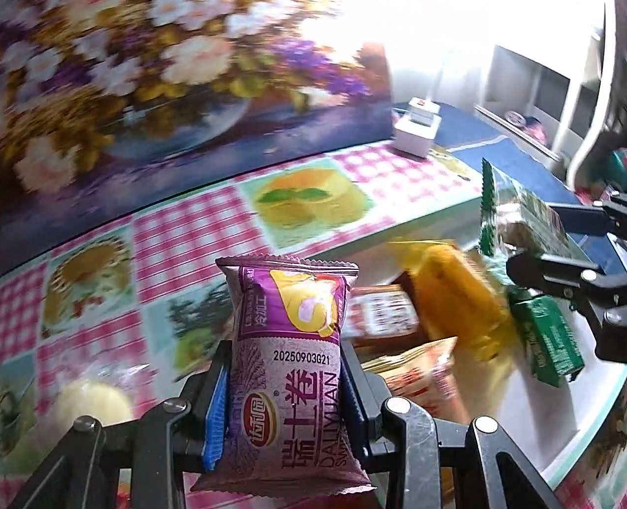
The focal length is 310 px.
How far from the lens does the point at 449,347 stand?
158 millimetres

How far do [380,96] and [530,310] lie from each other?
1.033 feet

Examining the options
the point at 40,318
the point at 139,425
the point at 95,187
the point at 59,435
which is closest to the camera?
the point at 139,425

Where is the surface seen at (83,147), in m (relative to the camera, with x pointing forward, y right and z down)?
(0.241, -0.241, -0.121)

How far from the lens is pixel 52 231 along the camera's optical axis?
26.0cm

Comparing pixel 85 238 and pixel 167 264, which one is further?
pixel 85 238

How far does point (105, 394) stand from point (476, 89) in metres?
0.78

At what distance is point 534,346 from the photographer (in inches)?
7.00

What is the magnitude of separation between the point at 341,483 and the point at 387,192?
0.28 meters

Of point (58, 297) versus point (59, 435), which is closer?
point (59, 435)

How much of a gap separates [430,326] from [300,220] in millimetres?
157

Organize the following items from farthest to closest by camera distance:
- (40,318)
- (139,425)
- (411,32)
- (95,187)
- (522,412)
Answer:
(411,32) → (95,187) → (40,318) → (522,412) → (139,425)

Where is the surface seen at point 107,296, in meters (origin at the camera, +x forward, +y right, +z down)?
(0.225, -0.184, 0.036)

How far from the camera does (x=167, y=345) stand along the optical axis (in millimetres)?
199

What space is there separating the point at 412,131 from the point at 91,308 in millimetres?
411

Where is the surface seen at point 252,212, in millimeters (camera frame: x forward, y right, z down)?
(293, -59, -41)

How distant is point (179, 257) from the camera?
10.04 inches

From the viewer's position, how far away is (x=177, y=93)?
264 mm

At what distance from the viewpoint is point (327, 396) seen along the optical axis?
0.296ft

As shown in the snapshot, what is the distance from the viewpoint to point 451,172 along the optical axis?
13.72 inches

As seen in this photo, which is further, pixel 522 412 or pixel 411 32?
pixel 411 32

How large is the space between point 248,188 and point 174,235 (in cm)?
9.6

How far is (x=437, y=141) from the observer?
0.41 metres
